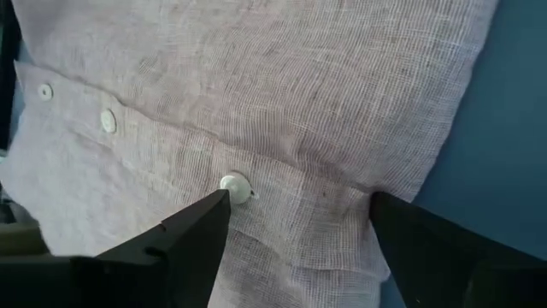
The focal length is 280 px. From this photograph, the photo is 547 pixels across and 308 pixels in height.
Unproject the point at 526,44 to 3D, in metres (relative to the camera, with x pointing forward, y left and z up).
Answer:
(0.087, -0.080, 0.035)

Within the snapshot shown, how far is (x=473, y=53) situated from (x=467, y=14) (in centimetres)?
1.2

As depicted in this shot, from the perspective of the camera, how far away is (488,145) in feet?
0.31

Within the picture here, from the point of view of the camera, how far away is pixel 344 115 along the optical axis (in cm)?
9.5

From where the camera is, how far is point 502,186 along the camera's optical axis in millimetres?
92

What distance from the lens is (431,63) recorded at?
0.286 feet

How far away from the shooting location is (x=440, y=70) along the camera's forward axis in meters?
0.09

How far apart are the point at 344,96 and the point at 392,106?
0.64 inches

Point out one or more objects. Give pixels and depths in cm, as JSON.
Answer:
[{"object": "button", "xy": [235, 184], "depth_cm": 11.5}]

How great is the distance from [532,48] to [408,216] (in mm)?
66

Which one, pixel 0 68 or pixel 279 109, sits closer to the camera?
pixel 279 109

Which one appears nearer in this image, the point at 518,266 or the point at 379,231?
the point at 518,266

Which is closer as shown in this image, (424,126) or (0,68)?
(424,126)

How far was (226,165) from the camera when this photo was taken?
12.0 centimetres

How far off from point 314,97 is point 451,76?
0.04m

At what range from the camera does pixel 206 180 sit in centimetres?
12.5

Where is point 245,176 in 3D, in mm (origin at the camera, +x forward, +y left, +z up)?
(116, 12, -9)

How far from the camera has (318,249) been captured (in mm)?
106
